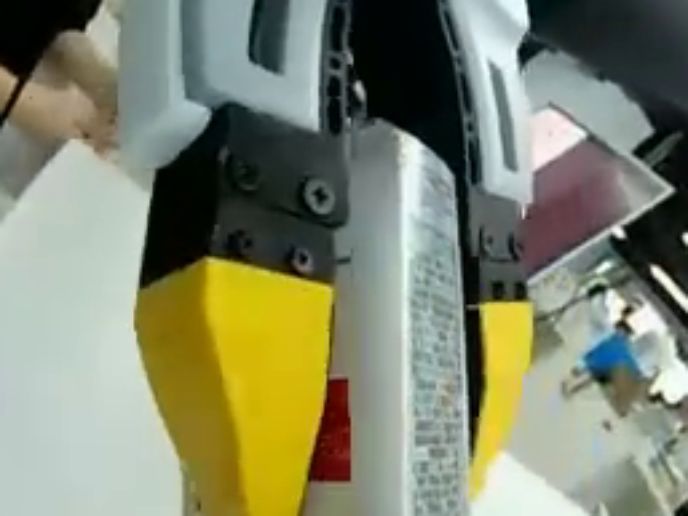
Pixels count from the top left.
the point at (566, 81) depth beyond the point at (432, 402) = 4044 millimetres
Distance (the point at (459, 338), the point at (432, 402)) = 16 millimetres
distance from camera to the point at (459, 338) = 96 millimetres
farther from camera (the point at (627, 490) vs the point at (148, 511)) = the point at (627, 490)
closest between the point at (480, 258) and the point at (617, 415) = the point at (480, 258)
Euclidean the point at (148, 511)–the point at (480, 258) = 219 millimetres
